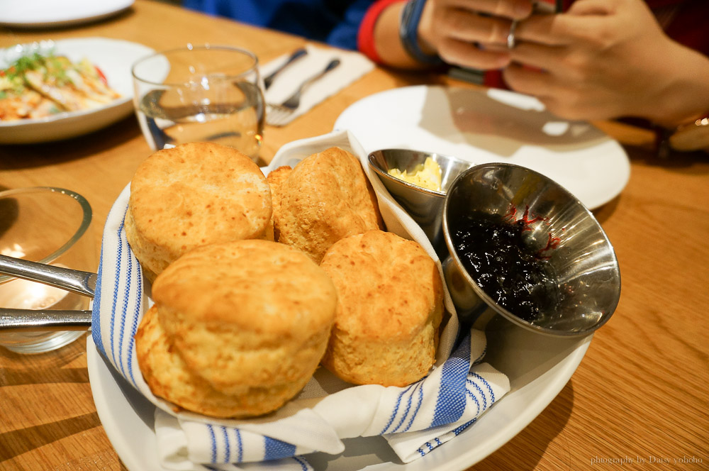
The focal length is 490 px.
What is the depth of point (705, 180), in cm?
33.8
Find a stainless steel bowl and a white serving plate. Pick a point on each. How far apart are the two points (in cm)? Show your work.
Stainless steel bowl: at (566, 259), depth ≈ 21.7 cm
White serving plate: at (491, 134), depth ≈ 35.2 cm
Difference in the image plane ≈ 8.4 cm
Depth difference = 35.2 − 21.7 = 13.5 cm
Distance = √(difference in the image plane² + depth difference²) = √(8.4² + 13.5²) = 15.9 cm
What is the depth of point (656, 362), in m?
0.226
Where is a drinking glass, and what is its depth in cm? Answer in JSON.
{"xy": [200, 98], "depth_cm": 30.2}
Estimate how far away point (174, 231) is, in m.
0.186
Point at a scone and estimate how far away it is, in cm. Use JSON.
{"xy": [236, 328], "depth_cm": 15.6}
